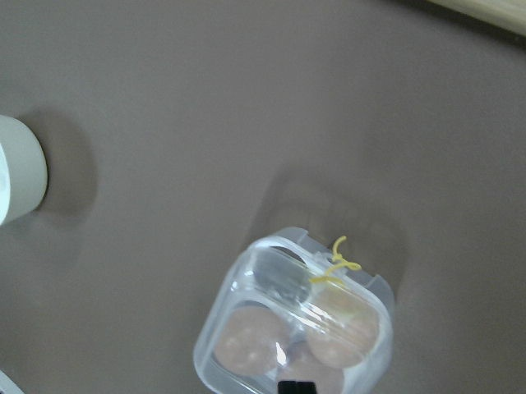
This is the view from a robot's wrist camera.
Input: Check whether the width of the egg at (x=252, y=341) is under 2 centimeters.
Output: no
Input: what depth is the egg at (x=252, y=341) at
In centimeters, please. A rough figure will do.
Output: 24
